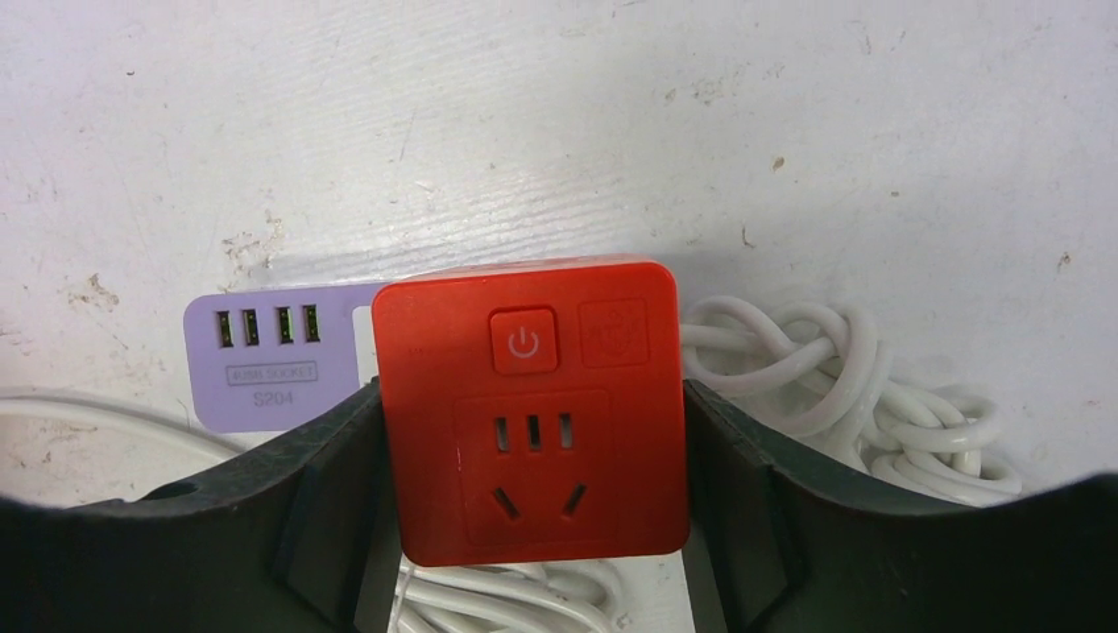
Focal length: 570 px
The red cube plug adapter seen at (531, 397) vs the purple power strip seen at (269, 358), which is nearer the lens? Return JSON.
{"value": "red cube plug adapter"}
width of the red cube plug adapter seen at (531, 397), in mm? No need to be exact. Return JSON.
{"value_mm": 57}
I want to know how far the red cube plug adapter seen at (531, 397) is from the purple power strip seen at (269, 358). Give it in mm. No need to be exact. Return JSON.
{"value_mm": 127}
